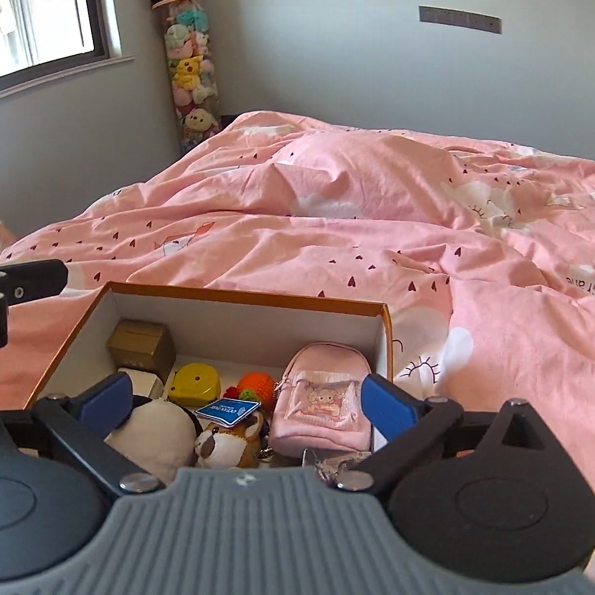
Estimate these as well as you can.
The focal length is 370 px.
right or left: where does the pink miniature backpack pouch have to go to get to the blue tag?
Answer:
left
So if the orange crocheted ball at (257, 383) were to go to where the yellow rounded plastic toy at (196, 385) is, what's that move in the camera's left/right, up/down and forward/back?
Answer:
6.5 cm to the left / 1.1 cm down / 2.9 cm forward
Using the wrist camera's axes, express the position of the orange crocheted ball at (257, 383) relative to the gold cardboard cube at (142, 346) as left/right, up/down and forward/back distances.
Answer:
12.3 cm to the right / 3.1 cm down / 2.7 cm back
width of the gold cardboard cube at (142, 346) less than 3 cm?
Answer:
nope
